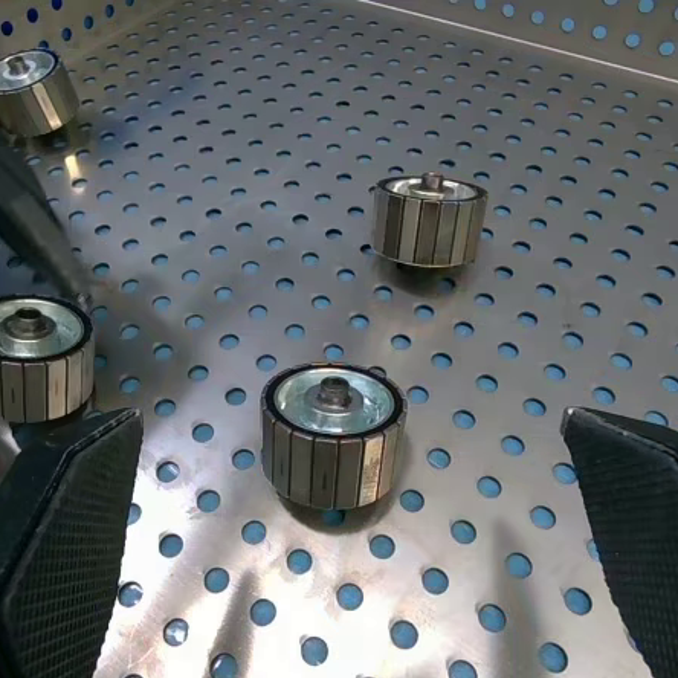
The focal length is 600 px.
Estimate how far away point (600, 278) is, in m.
0.202
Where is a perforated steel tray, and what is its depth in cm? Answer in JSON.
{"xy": [234, 136], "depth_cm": 25.9}
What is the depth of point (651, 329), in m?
0.185
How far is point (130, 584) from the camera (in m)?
0.148
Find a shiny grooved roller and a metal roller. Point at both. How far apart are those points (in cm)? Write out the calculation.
Shiny grooved roller: at (26, 370), depth ~ 15.4 cm
Metal roller: at (332, 416), depth ~ 14.2 cm
Difference in the image plane ~ 7.8 cm
Depth difference = 15.4 - 14.2 = 1.2 cm
Distance = sqrt(difference in the image plane**2 + depth difference**2) = sqrt(7.8**2 + 1.2**2) = 7.9 cm
